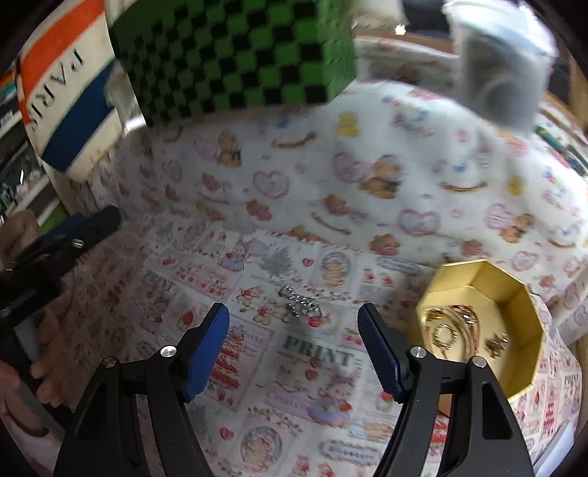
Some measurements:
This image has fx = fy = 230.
The spot at (424, 212) appears at a camera distance of 155 mm.
Measured from the camera, the spot at (467, 165) is 112 mm away.
Of the spot at (452, 148) and the spot at (155, 165), the more distant from the viewpoint is the spot at (155, 165).
The distance between the lens and the spot at (99, 239) is 100 mm.
Measured from the camera, the spot at (218, 127) is 166 mm away.
Seen from the camera, the spot at (382, 137) lies at a depth of 128 mm.
Measured point to point, the spot at (467, 165) and the spot at (155, 165) are 319 mm apart.
